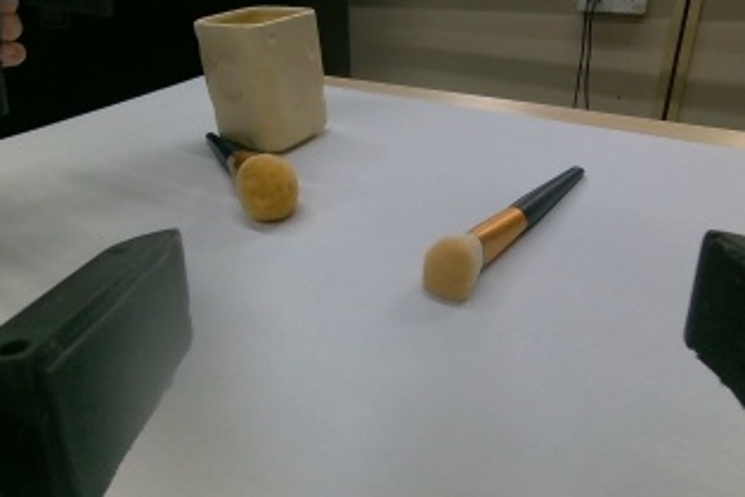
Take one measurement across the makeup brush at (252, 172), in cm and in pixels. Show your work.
Real size ≈ 3.3 cm
Endpoints: (234, 182), (278, 158)
Apparent size = √((278 - 234)² + (182 - 158)²) = 50 px
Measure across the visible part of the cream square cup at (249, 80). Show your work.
Real size ≈ 9.5 cm
Endpoints: (209, 86), (322, 71)
Apparent size = √((322 - 209)² + (86 - 71)²) = 114 px
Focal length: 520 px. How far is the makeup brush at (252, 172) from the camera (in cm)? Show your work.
Distance = focal length × real size / apparent size = 520 × 3.3 / 50 = 34.3 cm
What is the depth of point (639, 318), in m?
0.242
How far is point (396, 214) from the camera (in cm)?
34.2
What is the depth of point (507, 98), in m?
1.610
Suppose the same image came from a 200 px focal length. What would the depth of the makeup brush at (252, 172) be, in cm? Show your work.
Distance = focal length × real size / apparent size = 200 × 3.3 / 50 = 13.2 cm
